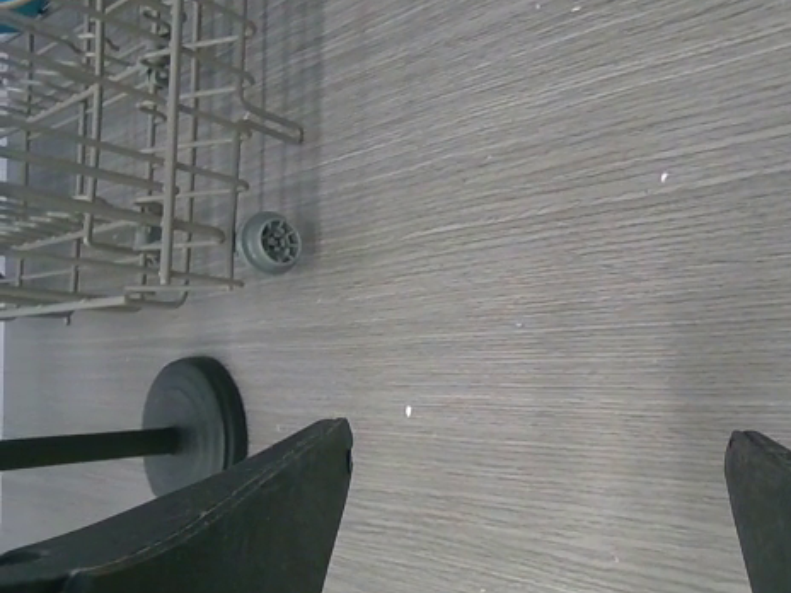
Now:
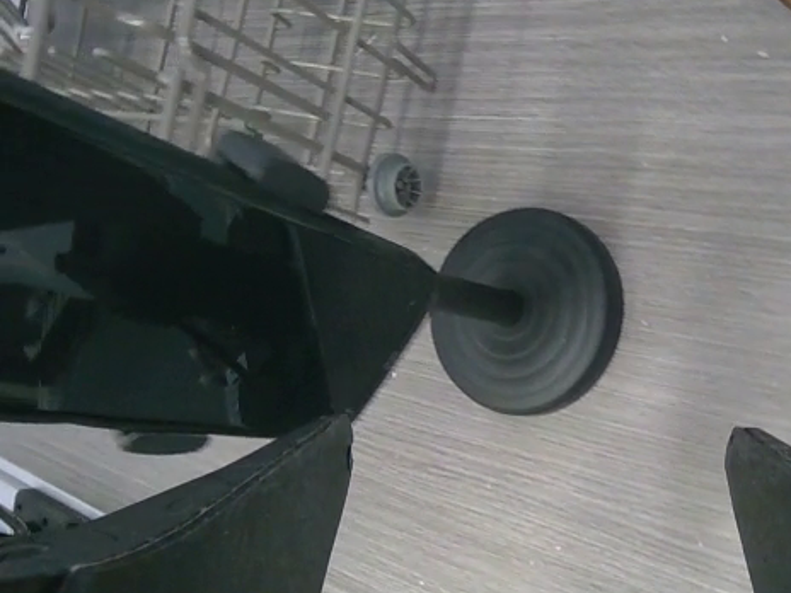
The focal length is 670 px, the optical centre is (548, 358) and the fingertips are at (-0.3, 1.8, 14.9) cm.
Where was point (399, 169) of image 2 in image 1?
[265, 225]
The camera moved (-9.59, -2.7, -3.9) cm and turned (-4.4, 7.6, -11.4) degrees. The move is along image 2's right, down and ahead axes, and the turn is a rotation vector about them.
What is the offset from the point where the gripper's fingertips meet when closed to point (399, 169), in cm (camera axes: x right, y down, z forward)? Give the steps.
Same point in image 1: (265, 225)
Lens distortion: small
Without the rotation = (265, 225) rotated by (4.4, -7.6, 11.4) degrees = (187, 92)
Disparity in x = 187 - 399 = -212 px
Pixels from centre = 187 - 548 = -361 px
Depth = (focal length * move right - pixels from centre * move ahead) / disparity = (670 * (-9.59) - (-361) * (-3.9)) / (-212) = (-6425.3 - 1407.9) / (-212) = -7833.2 / (-212) = 36.9 cm
Right of the camera = (x - centre x) * depth / focal length = (399 - 548) * 36.9 / 670 = -8.2 cm
Down from the camera = (y - centre y) * depth / focal length = (169 - 358) * 36.9 / 670 = -10.4 cm
Offset = (right, down, depth) - fingertips = (-8.2, -10.4, 36.9) - (-0.3, 1.8, 14.9) = (-7.9, -12.2, 22.0) cm
Between the fingers? no
